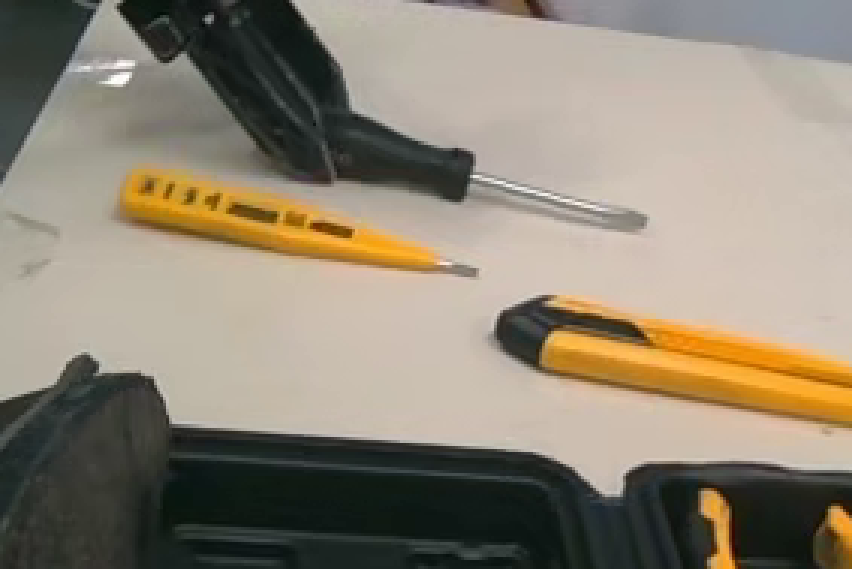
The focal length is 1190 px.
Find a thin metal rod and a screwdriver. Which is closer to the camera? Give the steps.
Thin metal rod: at (543, 197), depth ≈ 48.4 cm
Screwdriver: at (161, 197), depth ≈ 41.0 cm
Compare the depths: 41.0 < 48.4
Closer: screwdriver
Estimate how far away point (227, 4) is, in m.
0.441
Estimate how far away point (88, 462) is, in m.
0.082
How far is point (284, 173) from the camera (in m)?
0.469
